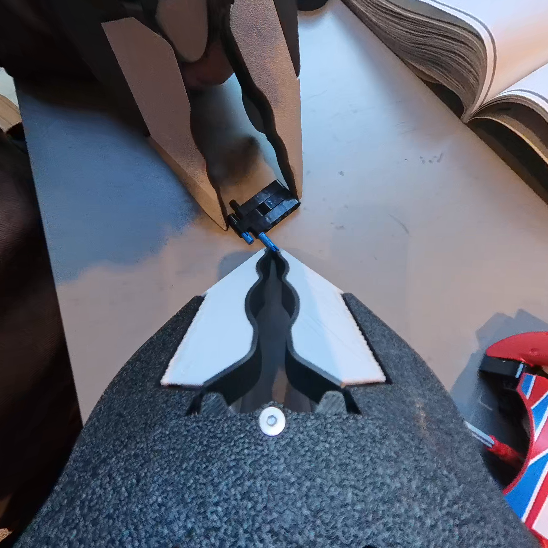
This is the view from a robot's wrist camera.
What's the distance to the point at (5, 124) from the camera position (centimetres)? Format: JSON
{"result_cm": 63.6}

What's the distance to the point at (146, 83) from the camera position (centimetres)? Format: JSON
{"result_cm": 10.6}

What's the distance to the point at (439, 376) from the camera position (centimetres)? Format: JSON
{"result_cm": 13.4}

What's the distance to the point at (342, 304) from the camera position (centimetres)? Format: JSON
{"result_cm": 9.1}

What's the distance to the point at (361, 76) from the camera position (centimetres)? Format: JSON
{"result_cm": 18.7}

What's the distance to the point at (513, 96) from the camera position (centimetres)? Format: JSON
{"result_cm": 14.3}

